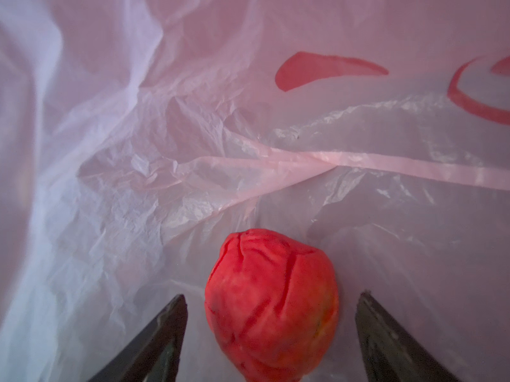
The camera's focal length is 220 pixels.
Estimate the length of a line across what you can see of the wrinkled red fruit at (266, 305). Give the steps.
Real span ≈ 6.3 cm
Edge pixels: (205, 305), (338, 305)
Span in the image = 338 − 205 = 133 px
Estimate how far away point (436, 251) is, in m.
0.121
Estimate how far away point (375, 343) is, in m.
0.078
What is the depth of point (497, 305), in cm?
10.0
